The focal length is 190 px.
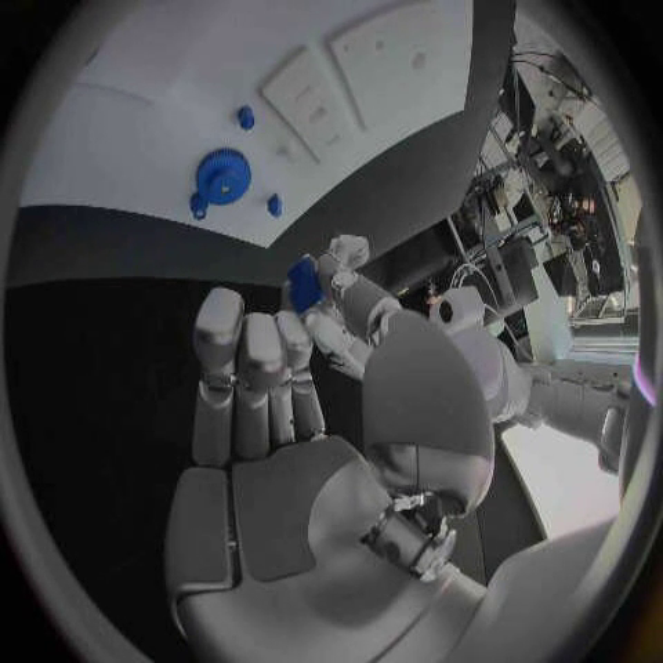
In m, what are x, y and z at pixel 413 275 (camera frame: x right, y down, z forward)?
(0.685, -0.347, 1.341)

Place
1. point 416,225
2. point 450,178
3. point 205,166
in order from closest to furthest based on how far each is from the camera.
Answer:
point 205,166 < point 450,178 < point 416,225

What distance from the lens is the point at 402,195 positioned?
0.350 metres

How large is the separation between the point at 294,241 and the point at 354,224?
142 millimetres

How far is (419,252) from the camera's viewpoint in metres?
1.281

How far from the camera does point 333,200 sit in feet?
0.988

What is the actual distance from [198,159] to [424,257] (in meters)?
1.476

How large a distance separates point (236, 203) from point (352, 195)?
0.202 metres

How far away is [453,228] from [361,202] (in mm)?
1041

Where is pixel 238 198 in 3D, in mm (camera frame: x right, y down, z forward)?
(-103, -125, 185)

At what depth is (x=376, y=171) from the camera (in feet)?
0.860

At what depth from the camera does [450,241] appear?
3.753 feet

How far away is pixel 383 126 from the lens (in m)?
0.175

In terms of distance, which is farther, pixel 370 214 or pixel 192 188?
pixel 370 214

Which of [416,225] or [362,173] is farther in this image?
[416,225]

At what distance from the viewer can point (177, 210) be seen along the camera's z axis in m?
0.165

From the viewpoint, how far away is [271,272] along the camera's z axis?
18.17 inches

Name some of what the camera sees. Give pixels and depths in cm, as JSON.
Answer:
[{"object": "blue gear", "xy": [220, 171], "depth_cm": 14.5}]
